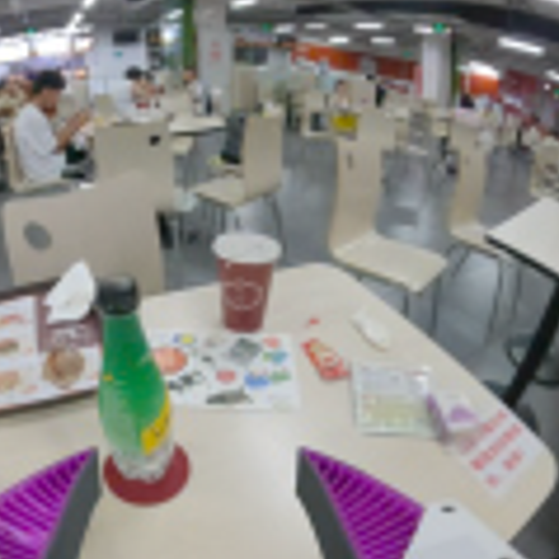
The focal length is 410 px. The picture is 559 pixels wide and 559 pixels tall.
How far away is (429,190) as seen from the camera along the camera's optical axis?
4.370 m

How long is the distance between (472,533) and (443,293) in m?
2.370

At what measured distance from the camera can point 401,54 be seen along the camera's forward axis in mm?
7241

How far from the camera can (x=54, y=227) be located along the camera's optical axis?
74.7 cm

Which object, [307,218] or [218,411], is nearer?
[218,411]

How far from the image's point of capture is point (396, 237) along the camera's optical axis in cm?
300.2

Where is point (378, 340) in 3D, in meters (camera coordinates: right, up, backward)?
(0.149, -0.088, -0.596)

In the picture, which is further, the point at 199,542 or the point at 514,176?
the point at 514,176

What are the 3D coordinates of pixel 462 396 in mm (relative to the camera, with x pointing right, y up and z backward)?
(242, -143, -475)

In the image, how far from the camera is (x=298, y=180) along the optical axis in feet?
13.421

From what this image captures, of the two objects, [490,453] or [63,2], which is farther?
[63,2]

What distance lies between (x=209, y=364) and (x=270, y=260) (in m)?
0.157

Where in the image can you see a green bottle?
(133, 392)

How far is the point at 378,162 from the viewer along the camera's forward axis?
64.58 inches

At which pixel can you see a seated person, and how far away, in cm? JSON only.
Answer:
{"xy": [35, 133], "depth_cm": 203.8}

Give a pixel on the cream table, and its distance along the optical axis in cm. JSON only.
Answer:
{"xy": [213, 556], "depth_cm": 29.6}

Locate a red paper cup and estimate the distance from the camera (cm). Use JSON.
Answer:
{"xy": [246, 284], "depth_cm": 54.9}

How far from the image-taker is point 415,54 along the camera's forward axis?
7.205 m

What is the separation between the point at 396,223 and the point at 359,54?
578.0cm

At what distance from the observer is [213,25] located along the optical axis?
5.703 meters

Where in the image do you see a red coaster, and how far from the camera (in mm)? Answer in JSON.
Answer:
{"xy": [147, 490], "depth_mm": 345}

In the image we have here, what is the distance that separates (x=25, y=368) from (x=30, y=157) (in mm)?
2145
